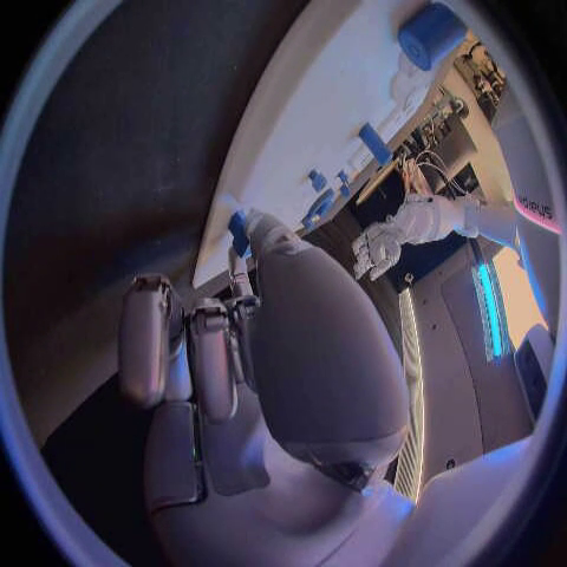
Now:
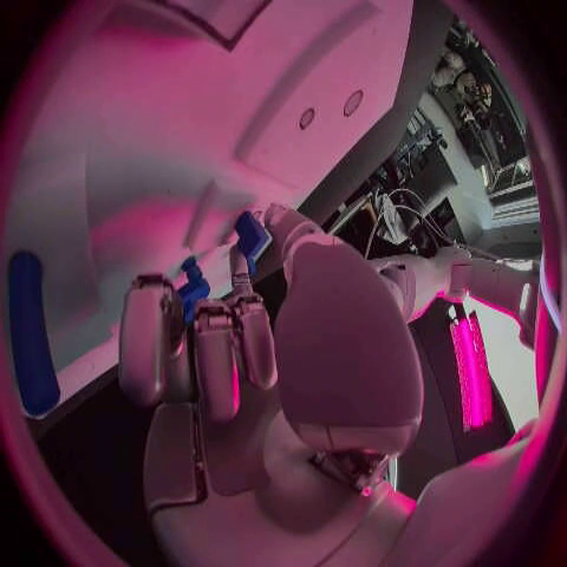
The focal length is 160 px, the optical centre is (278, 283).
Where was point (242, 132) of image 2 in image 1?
[381, 124]
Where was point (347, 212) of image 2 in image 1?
[377, 177]
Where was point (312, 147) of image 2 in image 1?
[391, 130]
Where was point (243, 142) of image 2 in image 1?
[380, 127]
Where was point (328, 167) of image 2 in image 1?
[389, 138]
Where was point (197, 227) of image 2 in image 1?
[356, 156]
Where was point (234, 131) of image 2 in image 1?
[380, 124]
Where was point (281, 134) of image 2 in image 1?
[389, 126]
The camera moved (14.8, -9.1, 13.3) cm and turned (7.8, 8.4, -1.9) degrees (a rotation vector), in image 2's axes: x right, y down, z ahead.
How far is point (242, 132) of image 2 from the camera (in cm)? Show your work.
Same point in image 1: (381, 124)
Lens distortion: too large to triangulate
Depth by eye ≈ 7.0 cm
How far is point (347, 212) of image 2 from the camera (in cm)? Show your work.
Same point in image 1: (377, 177)
Lens distortion: too large to triangulate
Depth by eye ≈ 139.0 cm
